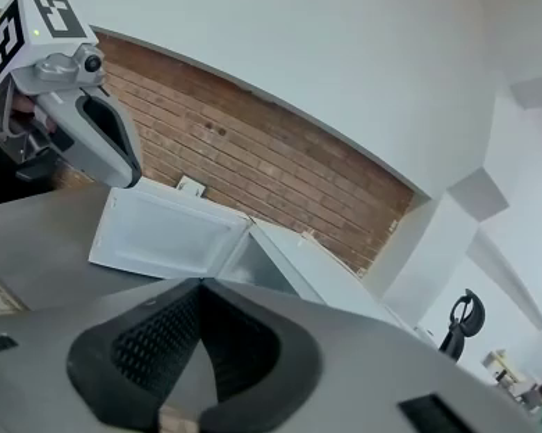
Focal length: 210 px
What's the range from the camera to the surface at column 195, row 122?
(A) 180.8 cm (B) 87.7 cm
B
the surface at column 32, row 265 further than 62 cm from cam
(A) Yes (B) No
B
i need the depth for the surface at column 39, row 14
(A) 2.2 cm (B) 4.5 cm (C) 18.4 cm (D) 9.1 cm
B
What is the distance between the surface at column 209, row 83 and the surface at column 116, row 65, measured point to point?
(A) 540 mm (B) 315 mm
A
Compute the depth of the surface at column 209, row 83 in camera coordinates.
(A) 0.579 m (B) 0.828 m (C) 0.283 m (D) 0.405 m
B
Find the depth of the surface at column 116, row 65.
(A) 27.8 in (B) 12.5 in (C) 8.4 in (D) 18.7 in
A
